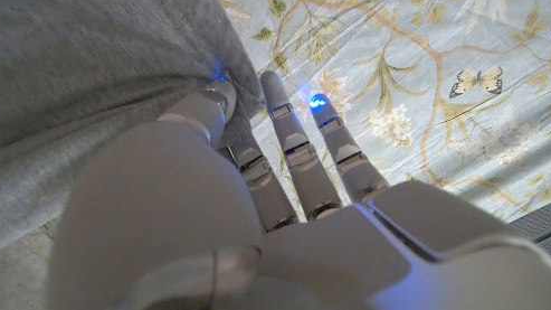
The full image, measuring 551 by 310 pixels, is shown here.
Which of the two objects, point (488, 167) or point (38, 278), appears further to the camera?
point (38, 278)

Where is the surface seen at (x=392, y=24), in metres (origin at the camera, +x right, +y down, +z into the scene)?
(0.206, -0.212, 0.463)

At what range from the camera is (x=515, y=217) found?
1.833ft

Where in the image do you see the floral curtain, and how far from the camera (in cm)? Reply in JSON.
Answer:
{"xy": [447, 60], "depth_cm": 47.5}

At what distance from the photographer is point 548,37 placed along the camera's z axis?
451 mm

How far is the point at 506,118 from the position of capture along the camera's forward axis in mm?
498

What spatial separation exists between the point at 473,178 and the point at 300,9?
470 millimetres

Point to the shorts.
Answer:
[34,83]

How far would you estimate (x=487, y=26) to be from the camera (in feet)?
1.485

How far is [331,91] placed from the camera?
1.671 feet

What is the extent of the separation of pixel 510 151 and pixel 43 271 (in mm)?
1331

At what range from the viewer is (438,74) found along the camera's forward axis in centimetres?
48.3

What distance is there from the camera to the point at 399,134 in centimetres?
52.5

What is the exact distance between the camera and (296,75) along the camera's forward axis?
0.506 m

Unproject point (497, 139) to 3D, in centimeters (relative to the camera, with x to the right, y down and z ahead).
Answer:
(43.1, -2.6, 51.0)

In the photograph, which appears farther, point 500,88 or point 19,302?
point 19,302

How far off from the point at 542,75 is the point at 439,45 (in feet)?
0.601

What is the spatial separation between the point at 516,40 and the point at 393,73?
194 mm

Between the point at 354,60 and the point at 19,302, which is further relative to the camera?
the point at 19,302
